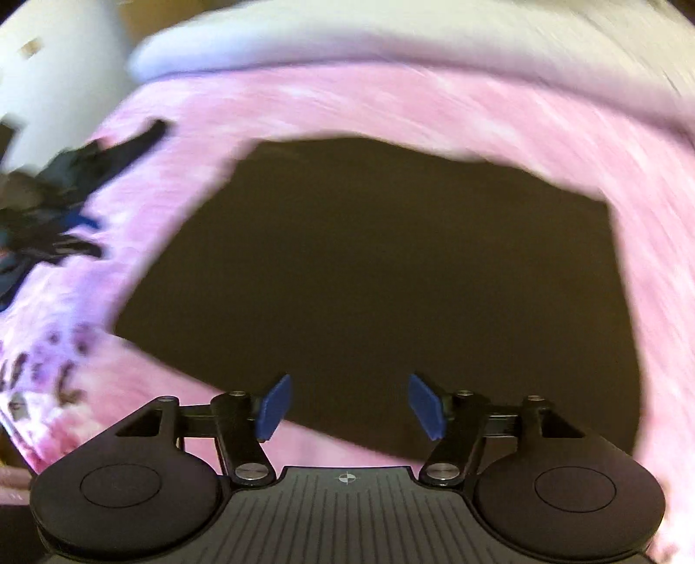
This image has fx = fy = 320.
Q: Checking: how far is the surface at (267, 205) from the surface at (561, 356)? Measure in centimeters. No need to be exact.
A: 33 centimeters.
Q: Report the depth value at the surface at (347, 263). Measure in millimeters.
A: 294 millimeters.
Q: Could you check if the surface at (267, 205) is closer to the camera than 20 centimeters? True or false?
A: False.
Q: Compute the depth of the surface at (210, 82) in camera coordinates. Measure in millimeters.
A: 597 millimeters.
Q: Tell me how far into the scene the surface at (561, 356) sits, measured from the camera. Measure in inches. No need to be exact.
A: 9 inches.
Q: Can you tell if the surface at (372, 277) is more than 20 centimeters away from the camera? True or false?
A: True.
